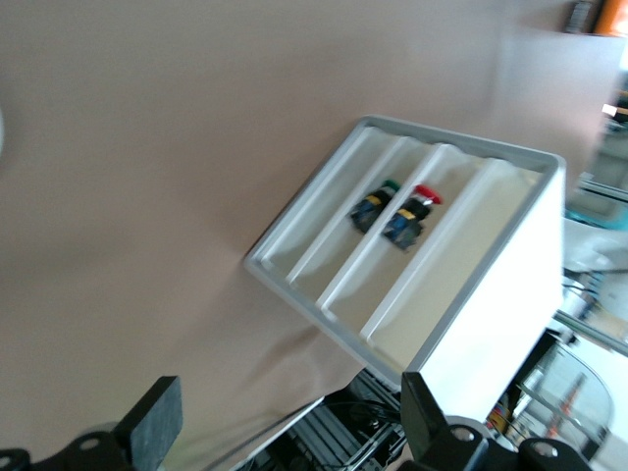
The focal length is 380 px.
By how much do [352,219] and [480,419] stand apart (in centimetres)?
37.7

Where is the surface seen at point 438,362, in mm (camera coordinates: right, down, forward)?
(116, 118, 365)

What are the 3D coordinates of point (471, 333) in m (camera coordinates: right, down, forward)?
(0.160, 0.097, 0.392)

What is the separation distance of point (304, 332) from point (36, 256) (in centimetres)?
44.0

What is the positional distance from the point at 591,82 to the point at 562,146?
184 millimetres

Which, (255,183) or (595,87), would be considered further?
(595,87)

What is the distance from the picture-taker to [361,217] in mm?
492

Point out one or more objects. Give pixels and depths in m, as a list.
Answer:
- green-headed button (375,205): 0.493 m

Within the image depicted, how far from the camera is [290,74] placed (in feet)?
1.53

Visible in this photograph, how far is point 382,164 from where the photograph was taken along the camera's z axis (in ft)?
1.65

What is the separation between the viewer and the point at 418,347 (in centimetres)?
35.7

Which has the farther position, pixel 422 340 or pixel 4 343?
pixel 4 343

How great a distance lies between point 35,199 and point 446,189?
1.413 feet

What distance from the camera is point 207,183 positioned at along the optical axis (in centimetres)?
45.4

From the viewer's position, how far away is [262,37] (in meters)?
0.42

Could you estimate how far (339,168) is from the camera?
547 mm

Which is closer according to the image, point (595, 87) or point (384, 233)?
point (384, 233)

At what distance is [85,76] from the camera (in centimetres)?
33.8
